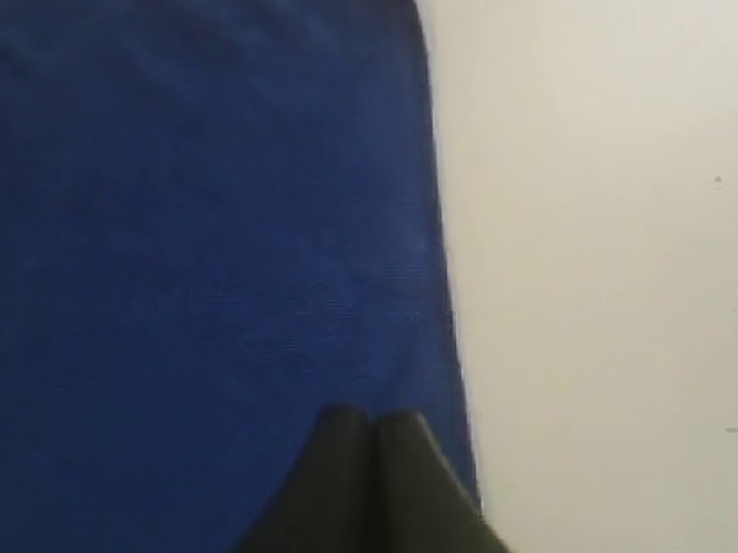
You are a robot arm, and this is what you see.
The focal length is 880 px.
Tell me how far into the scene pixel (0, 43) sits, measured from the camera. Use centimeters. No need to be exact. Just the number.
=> 34
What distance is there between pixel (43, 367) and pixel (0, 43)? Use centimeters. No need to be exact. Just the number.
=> 13
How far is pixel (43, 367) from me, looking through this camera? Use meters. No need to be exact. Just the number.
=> 0.30
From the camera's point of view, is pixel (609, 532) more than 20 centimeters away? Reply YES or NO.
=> YES.
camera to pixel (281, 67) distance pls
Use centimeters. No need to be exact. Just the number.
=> 34
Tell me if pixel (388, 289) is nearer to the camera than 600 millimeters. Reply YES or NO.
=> YES.
